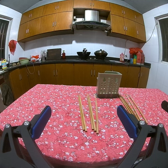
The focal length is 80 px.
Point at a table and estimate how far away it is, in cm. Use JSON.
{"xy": [53, 103], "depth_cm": 37.0}
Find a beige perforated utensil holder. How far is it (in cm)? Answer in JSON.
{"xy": [108, 84], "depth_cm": 41.8}
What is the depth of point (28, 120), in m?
0.233
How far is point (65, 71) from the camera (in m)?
1.542
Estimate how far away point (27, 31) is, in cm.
133.8
